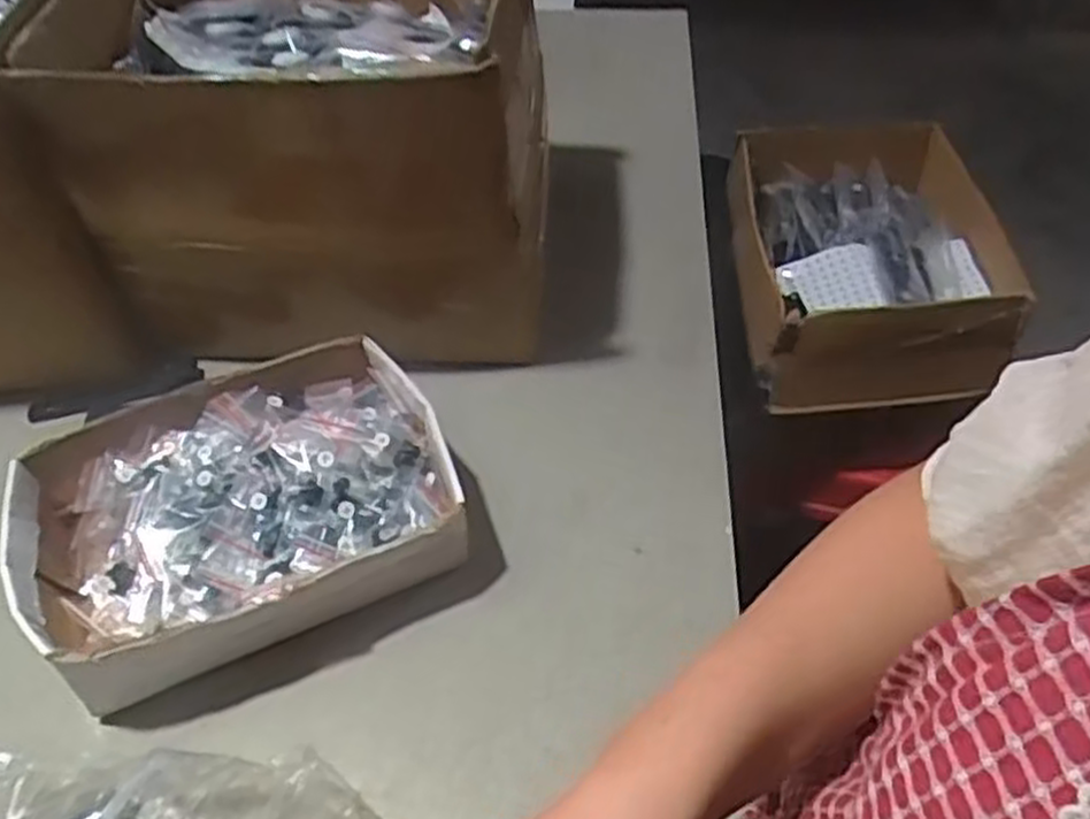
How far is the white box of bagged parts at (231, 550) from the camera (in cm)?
55.4
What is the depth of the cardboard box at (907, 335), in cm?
98.9
